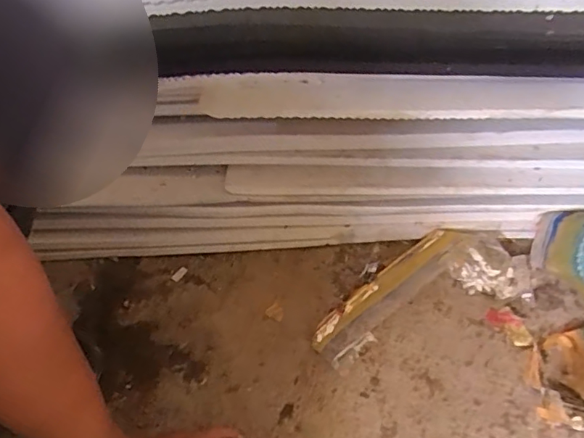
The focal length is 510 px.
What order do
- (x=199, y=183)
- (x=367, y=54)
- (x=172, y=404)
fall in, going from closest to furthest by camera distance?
1. (x=367, y=54)
2. (x=172, y=404)
3. (x=199, y=183)

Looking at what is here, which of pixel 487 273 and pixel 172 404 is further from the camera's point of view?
pixel 487 273

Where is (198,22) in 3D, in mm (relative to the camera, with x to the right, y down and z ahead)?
(-92, -192, 499)

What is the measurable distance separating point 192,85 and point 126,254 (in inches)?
9.63

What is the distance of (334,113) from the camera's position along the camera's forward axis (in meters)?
0.53

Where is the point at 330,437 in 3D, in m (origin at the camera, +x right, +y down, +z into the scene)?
(0.041, 0.232, 0.545)

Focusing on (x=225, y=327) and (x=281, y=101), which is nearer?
(x=281, y=101)

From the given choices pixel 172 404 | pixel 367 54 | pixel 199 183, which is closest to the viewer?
pixel 367 54

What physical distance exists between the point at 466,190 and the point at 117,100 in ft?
1.36

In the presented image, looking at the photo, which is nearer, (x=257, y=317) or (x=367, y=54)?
(x=367, y=54)

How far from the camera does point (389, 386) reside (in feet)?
1.89

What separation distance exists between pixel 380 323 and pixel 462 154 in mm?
222

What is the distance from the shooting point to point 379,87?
55.0cm

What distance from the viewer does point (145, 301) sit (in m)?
0.63

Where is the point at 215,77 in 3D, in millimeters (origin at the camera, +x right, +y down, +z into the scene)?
(-81, -148, 536)

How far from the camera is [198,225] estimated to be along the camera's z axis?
0.65m

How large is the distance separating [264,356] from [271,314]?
0.169ft

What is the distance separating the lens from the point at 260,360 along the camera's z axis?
593mm

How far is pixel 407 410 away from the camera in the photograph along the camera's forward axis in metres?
0.56

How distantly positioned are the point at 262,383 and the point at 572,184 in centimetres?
43.0

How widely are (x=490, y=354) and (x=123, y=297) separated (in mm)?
443

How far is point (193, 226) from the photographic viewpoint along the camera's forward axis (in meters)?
0.65

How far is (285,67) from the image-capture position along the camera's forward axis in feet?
1.75
